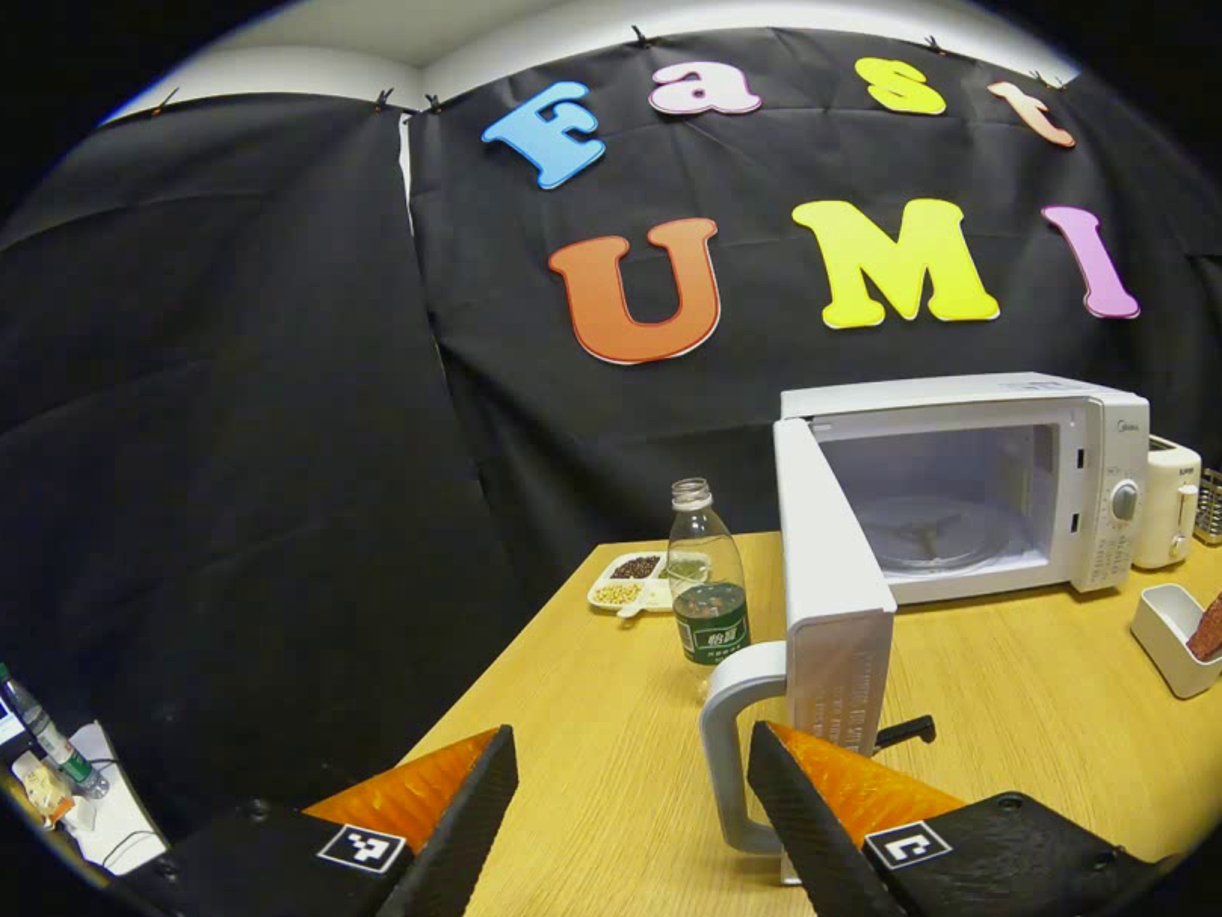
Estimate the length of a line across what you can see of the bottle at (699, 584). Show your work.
True span ≈ 5.6 cm
Edges: (670, 590), (743, 576)
Apparent span = √((743 - 670)² + (590 - 576)²) = 74 px
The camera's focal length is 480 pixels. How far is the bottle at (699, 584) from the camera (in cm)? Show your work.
Distance from the camera = focal length × true span / apparent span = 480 × 5.6 / 74 = 36.3 cm
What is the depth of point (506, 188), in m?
0.677
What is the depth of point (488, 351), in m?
0.767
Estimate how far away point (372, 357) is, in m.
0.655
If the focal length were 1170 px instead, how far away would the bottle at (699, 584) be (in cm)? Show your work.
Distance from the camera = focal length × true span / apparent span = 1170 × 5.6 / 74 = 88.5 cm
